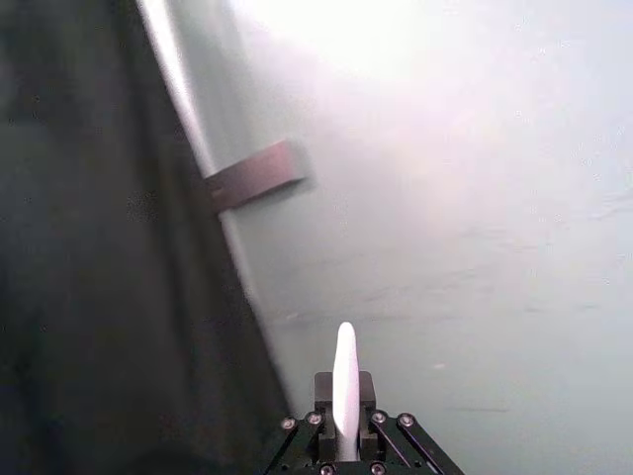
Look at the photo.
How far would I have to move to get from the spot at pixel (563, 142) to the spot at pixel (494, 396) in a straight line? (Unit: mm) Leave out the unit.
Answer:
458
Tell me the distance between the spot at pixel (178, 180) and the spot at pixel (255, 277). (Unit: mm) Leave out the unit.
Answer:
304
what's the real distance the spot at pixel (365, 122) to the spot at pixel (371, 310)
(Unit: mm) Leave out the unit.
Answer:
382
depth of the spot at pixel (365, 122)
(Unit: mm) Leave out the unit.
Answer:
740
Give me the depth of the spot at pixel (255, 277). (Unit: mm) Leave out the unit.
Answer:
992
